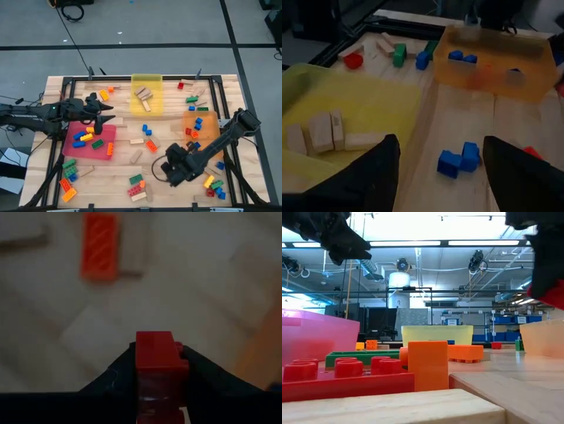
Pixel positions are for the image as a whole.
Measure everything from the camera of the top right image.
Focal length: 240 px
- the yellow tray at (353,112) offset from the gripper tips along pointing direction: 31.9 centimetres
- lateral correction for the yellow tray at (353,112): left
